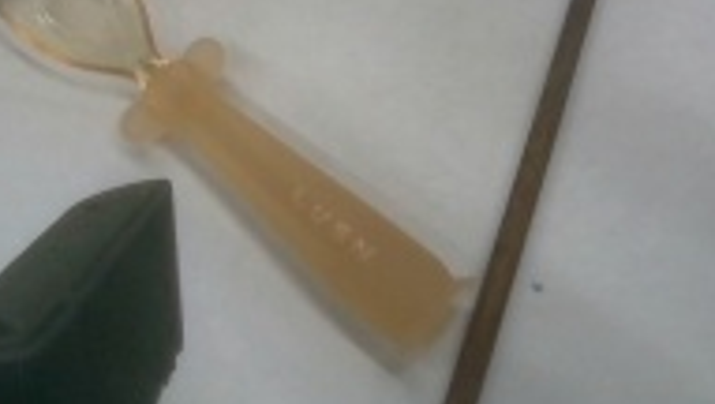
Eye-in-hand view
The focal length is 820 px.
* **the spot at pixel (301, 39) camera range (millimetres):** 182
* **3D distance between the spot at pixel (301, 39) and the translucent spoon at (282, 196) (millimetres):** 44
* **the spot at pixel (619, 357) → the spot at pixel (361, 368) length (millimetres):** 50
* **viewer distance to the translucent spoon at (282, 196) (millimetres):** 155
* **distance between the spot at pixel (533, 188) and the spot at pixel (43, 207) (millimetres):** 102
* **camera depth of the spot at pixel (589, 69) (millimetres):** 175
